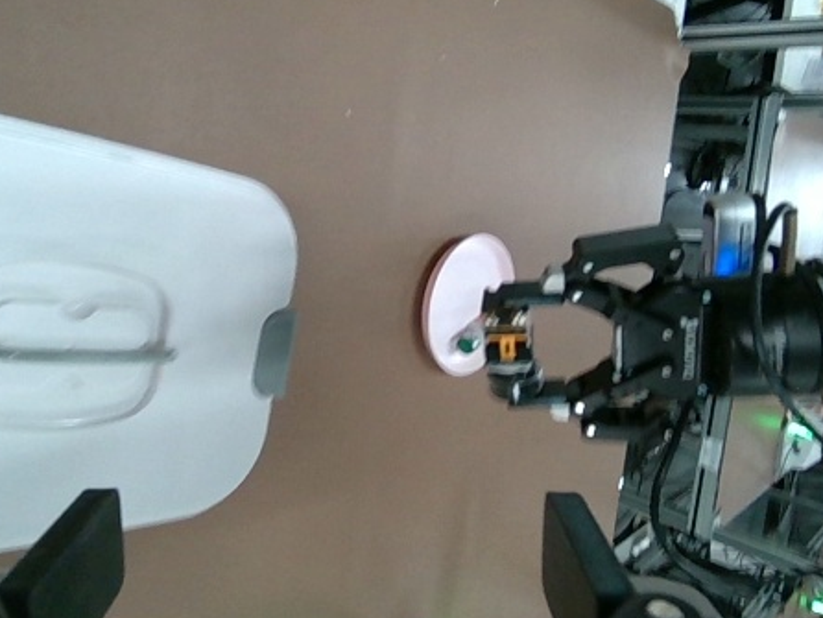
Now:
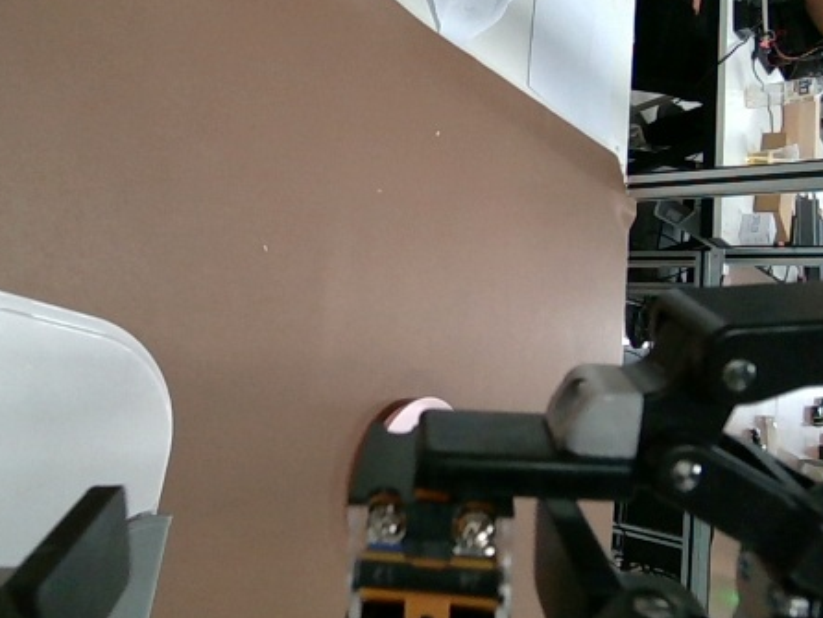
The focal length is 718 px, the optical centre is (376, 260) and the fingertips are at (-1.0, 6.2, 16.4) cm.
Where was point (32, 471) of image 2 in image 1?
[212, 278]
